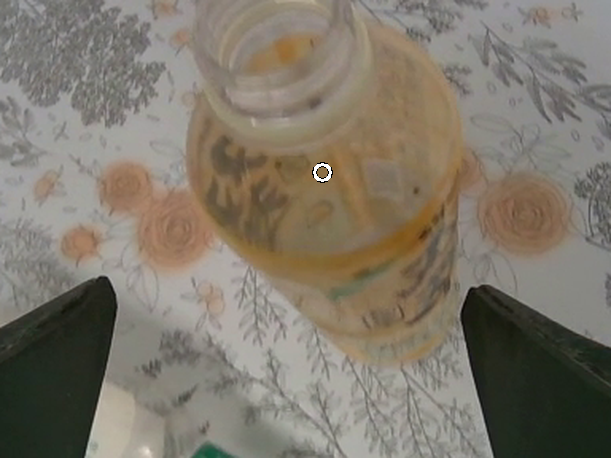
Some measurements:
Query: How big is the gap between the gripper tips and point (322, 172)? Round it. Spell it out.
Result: Four centimetres
